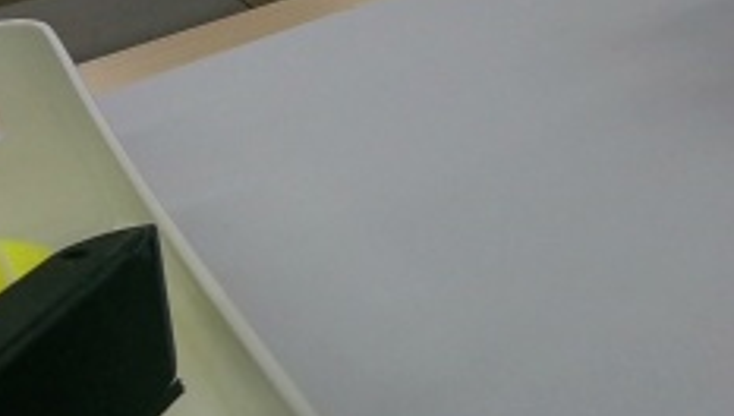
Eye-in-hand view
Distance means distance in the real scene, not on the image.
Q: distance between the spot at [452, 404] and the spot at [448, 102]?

Looks like 193 mm.

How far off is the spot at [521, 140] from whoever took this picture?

The depth is 339 mm.

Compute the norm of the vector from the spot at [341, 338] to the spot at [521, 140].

Estimated: 147 mm.

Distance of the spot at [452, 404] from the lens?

226 mm.

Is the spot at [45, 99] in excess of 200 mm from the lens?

yep

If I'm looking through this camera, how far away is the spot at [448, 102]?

The camera is 373 mm from the spot at [448, 102].

